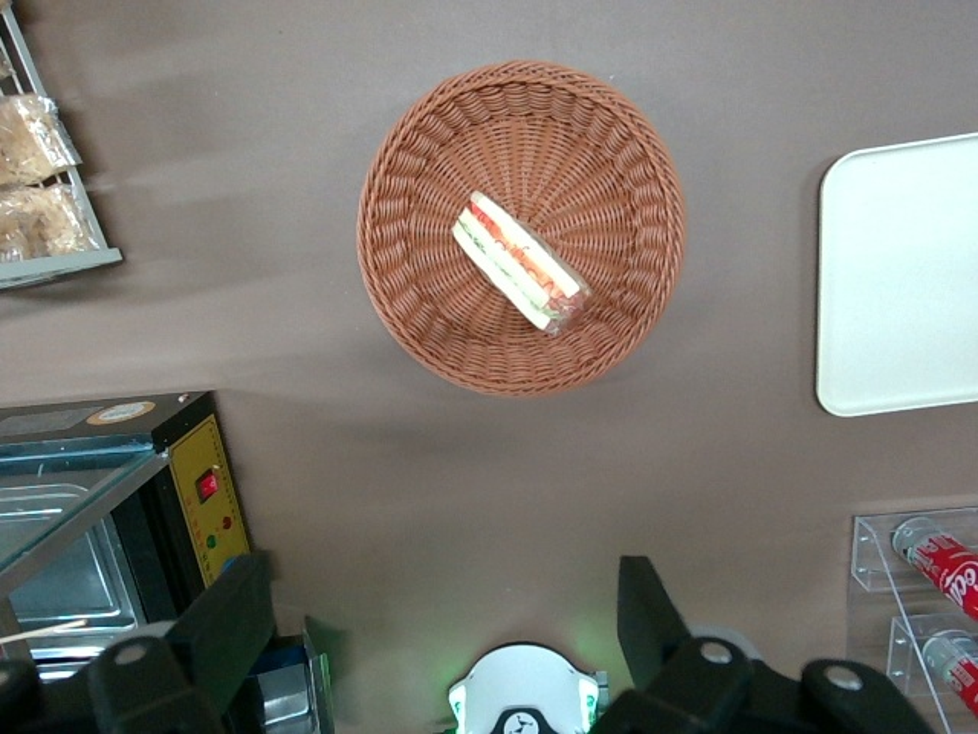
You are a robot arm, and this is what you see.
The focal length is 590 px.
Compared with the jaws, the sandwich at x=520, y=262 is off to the right.
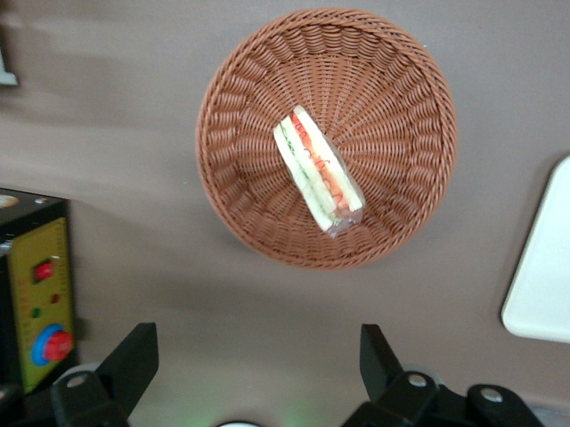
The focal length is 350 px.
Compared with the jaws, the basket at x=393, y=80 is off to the right.
